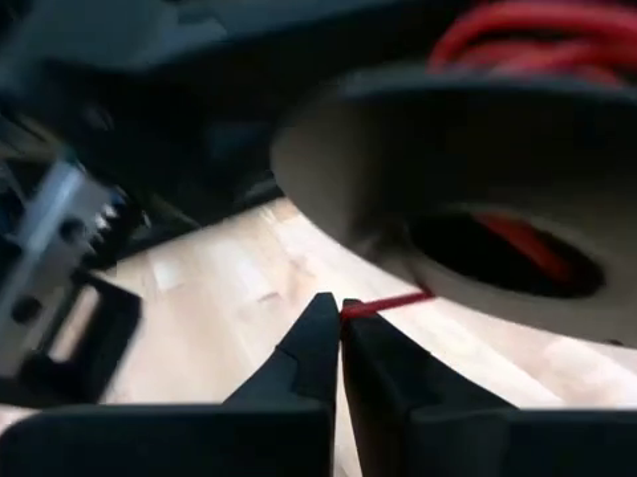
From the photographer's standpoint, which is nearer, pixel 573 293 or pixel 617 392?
pixel 573 293

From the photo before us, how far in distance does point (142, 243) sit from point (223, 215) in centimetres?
40.2

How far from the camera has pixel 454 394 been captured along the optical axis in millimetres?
62

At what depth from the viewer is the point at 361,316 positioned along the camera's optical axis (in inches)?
3.72

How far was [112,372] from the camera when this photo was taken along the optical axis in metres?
0.11

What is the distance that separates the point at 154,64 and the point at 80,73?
16 mm

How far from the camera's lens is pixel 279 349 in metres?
0.07

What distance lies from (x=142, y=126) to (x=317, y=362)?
63mm

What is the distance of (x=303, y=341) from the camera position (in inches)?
3.08

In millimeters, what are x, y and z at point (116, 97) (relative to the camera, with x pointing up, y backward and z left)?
(29, -87, 42)

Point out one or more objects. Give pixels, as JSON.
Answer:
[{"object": "dark spool", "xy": [510, 147]}, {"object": "thin red cord", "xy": [384, 305]}]

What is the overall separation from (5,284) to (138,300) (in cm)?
3.3

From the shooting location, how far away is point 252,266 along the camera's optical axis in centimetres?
41.0

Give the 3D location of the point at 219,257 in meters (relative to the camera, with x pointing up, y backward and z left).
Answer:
(-0.020, -0.436, 0.102)

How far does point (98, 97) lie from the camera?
8.5 cm

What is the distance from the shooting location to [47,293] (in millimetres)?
96

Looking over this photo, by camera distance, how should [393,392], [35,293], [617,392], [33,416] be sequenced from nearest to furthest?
[33,416]
[393,392]
[35,293]
[617,392]

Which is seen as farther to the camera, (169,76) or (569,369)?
(569,369)
